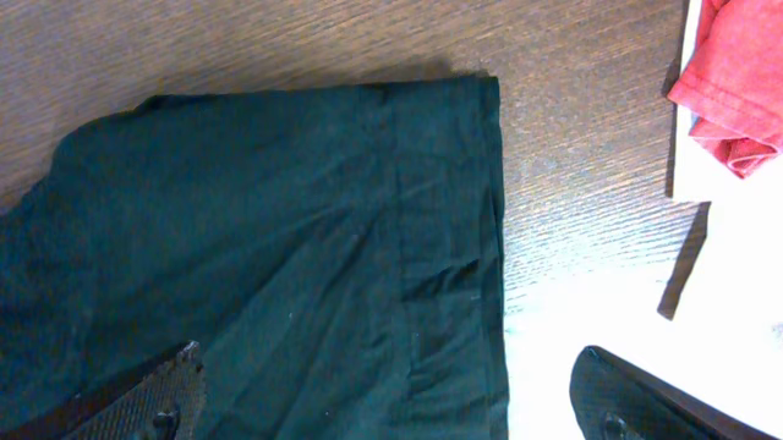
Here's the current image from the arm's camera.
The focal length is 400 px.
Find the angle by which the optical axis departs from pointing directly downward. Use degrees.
9 degrees
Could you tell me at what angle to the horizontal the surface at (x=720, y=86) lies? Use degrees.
15 degrees
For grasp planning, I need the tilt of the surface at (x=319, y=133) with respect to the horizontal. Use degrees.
2 degrees
